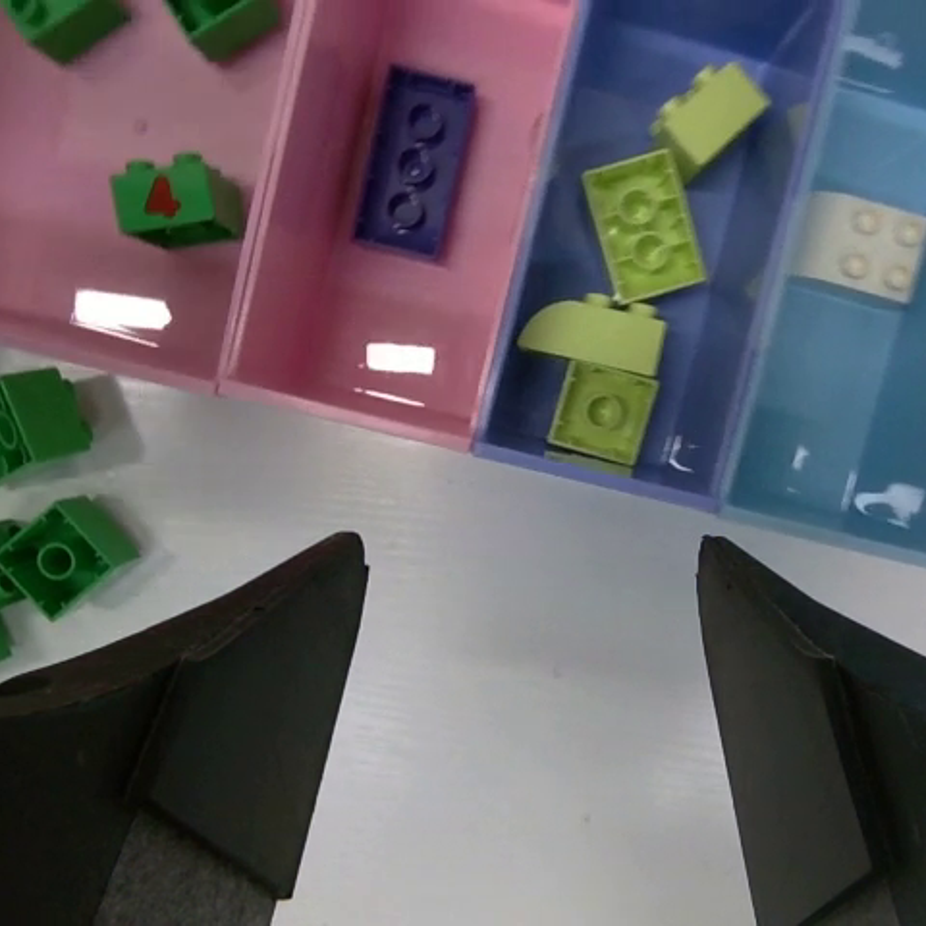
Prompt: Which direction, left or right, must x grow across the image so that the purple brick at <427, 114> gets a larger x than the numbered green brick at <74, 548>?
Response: right

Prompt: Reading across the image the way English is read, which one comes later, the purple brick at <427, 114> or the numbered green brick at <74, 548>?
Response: the purple brick

